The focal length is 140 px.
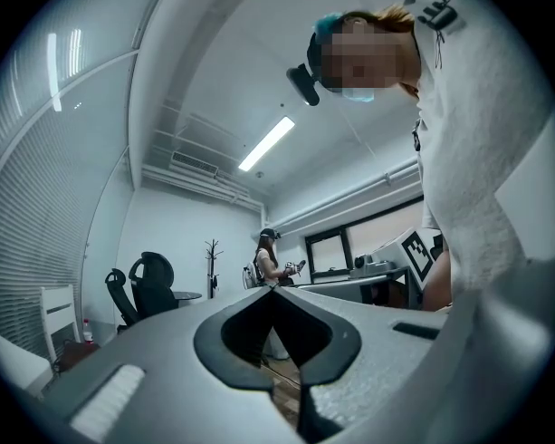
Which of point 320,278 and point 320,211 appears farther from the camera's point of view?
point 320,278

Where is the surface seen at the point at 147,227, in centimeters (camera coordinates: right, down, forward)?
(-236.2, 12.3, 190.3)

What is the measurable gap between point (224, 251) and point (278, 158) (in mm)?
2412

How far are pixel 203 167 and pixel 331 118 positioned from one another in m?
2.590

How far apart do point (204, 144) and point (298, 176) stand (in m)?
2.288

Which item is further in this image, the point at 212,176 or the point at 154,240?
the point at 212,176

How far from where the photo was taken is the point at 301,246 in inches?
124.73

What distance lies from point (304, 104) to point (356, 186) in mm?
1596

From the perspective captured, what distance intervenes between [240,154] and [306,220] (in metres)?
2.001

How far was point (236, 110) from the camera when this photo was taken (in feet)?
5.978

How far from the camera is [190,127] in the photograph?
1.914 metres

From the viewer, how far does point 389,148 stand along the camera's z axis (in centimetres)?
186.9

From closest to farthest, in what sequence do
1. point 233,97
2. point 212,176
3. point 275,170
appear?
1. point 233,97
2. point 212,176
3. point 275,170

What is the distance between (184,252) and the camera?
2.290 meters

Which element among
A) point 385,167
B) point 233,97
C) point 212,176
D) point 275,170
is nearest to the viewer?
point 233,97

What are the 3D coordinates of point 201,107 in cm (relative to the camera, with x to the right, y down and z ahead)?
(-123.5, -187.1, 163.7)

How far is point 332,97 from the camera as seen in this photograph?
5.507 ft

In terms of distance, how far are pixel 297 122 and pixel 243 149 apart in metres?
1.226

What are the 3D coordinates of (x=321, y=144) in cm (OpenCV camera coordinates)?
(94.2, -162.8, 257.1)

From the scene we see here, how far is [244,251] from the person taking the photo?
326.6 cm

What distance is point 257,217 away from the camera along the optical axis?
13.194 feet

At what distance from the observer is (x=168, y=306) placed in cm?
40.4

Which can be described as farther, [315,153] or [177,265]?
[315,153]
